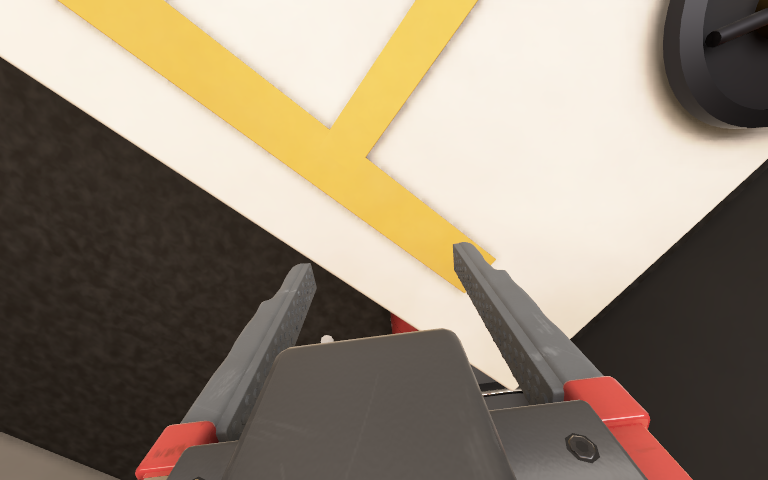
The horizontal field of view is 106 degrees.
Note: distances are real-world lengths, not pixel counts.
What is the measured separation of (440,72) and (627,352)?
51.04 inches

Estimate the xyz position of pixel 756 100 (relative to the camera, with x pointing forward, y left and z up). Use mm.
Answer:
(257, -331, 124)

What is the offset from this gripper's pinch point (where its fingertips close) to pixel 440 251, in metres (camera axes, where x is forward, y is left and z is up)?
(0.131, -0.059, 0.003)

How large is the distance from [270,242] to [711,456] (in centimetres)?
142.9

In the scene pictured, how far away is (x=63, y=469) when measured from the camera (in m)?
1.322

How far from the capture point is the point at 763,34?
24.0 cm

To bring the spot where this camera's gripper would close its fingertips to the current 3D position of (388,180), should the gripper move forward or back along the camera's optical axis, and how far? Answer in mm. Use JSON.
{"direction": "forward", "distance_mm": 107}

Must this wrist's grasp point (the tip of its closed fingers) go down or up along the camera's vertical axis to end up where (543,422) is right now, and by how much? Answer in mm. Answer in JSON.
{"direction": "down", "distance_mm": 18}

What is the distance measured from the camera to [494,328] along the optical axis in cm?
10.7

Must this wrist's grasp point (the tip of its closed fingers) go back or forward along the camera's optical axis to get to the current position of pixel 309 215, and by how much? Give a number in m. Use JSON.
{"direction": "forward", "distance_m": 0.121}

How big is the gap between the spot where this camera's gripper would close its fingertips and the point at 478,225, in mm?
165

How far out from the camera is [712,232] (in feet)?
3.497

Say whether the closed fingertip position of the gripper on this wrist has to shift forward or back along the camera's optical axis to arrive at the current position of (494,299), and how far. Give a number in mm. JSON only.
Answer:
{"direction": "back", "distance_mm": 59}

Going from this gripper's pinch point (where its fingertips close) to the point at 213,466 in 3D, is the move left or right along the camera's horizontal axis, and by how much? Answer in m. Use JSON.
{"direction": "left", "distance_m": 0.031}

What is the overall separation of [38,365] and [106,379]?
0.859 feet

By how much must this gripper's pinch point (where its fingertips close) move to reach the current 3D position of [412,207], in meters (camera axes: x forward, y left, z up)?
(0.116, -0.028, 0.047)

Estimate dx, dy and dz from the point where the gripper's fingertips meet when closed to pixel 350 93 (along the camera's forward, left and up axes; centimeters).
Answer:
(8.9, 2.9, 14.5)

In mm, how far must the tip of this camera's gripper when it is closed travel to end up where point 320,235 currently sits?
144

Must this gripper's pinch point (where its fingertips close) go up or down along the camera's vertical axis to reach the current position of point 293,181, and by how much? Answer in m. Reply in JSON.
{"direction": "up", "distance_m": 0.071}

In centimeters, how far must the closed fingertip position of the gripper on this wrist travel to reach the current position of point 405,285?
15.4
